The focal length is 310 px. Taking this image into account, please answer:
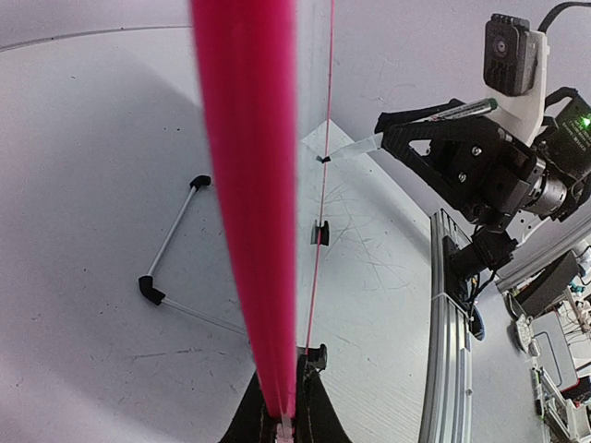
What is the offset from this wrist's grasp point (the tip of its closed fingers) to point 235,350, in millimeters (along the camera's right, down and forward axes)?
(-44, 60, 150)

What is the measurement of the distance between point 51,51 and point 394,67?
25.43 inches

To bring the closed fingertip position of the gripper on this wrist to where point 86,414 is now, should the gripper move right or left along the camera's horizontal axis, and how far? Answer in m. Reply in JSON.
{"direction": "left", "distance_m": 0.131}

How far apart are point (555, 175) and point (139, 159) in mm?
404

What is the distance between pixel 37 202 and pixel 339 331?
12.70 inches

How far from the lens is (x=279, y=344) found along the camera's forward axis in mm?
44

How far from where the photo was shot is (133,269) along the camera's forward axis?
0.23 m

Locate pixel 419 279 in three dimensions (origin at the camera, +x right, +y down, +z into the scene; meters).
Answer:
(0.227, 0.109, 0.502)

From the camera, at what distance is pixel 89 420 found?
0.15 meters

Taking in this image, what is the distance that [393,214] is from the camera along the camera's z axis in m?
0.59

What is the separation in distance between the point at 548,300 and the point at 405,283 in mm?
1301

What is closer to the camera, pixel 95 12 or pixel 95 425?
pixel 95 425

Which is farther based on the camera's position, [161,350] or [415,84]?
[415,84]

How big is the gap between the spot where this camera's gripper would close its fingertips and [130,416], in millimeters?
153

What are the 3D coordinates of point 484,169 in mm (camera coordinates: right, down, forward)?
(133, -31, 183)

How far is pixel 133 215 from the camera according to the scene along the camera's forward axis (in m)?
0.26

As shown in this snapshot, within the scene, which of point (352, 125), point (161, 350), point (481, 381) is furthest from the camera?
point (352, 125)

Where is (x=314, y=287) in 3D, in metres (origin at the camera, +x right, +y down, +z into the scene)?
(0.030, 0.080, 0.345)

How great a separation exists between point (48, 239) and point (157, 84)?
11.27 inches

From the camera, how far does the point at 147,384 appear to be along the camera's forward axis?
0.609 feet

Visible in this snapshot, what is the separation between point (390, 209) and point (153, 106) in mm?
456

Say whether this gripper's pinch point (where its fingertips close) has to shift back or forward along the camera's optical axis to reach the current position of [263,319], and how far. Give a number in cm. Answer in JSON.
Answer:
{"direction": "back", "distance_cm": 5.4}

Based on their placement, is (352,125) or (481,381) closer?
(481,381)

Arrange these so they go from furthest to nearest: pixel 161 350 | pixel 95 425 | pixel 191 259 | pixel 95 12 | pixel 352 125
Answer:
pixel 352 125
pixel 95 12
pixel 191 259
pixel 161 350
pixel 95 425

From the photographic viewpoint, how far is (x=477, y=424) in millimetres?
358

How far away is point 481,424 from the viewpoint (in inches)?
14.29

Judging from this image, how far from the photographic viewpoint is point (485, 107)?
0.18m
